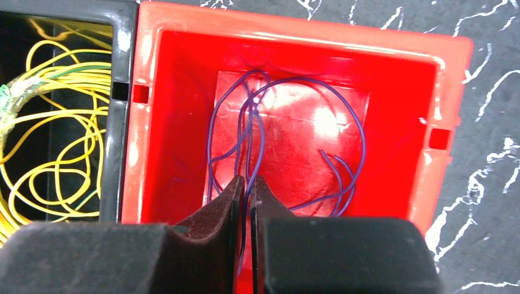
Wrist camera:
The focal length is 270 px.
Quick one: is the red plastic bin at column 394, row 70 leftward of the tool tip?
No.

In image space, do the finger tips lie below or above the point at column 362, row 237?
The finger tips appear above the point at column 362, row 237 in the image.

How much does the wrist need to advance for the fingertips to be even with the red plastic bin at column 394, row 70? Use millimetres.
The remaining forward travel before the fingers are even with the red plastic bin at column 394, row 70 is 8 millimetres.

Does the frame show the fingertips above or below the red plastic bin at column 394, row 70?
In the frame, the fingertips are below the red plastic bin at column 394, row 70.

